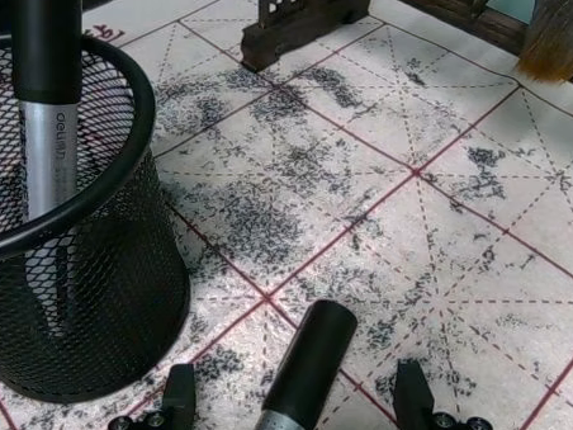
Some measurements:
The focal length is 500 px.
**Question:** What is the Euclidean distance between point (15, 22) and the pen holder at (61, 299)?
**Answer:** about 7.6 centimetres

**Question:** How far from the camera would you say the pen holder at (61, 299) is?
**Answer:** about 12.8 centimetres

**Question:** Depth check: which is nearer the camera, point (488, 372) or point (563, 170)?
**Answer:** point (488, 372)

**Question:** From where this photo was taken, how far away is point (204, 26)?
**Answer:** about 32.5 centimetres

